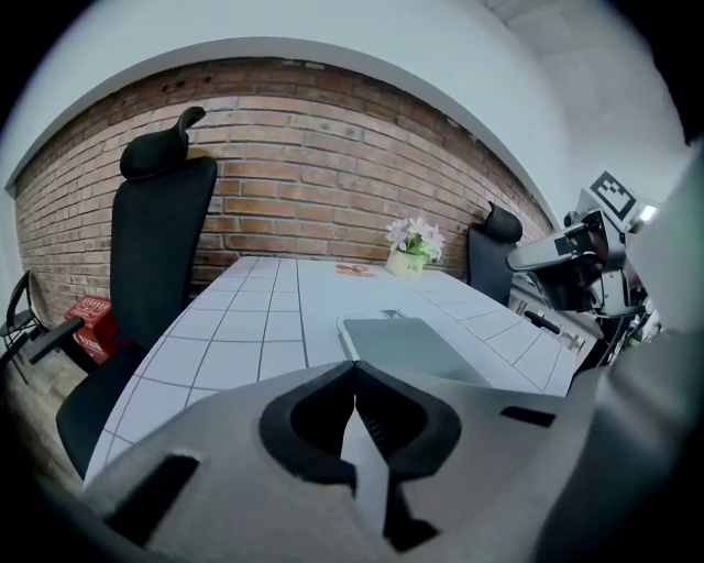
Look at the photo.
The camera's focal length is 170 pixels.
Q: Which of the point at (447, 199) and the notebook is the camera farther from?
A: The point at (447, 199)
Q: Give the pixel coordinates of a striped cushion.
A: I don't see any striped cushion in this image.
